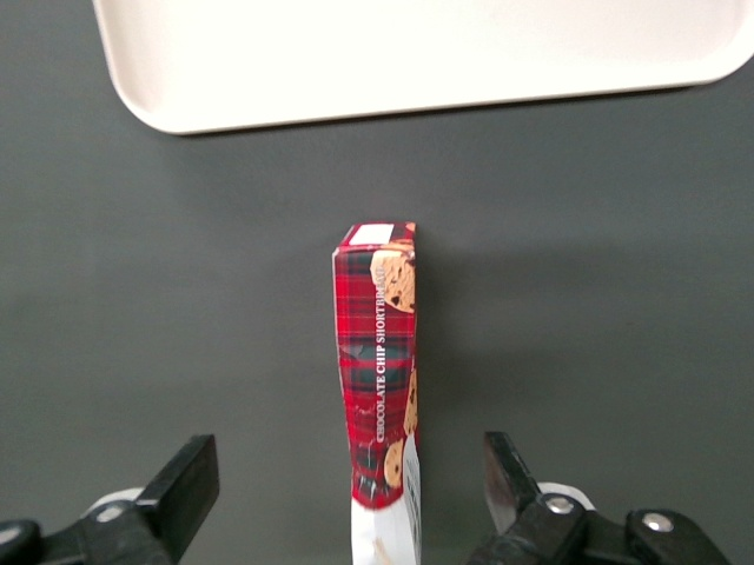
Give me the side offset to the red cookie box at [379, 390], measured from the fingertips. 1.2 centimetres right
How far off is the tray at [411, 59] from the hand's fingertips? approx. 21.6 centimetres
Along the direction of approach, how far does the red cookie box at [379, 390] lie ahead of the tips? approx. 5.1 centimetres
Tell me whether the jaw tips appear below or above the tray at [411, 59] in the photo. below
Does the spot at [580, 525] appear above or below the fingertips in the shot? below
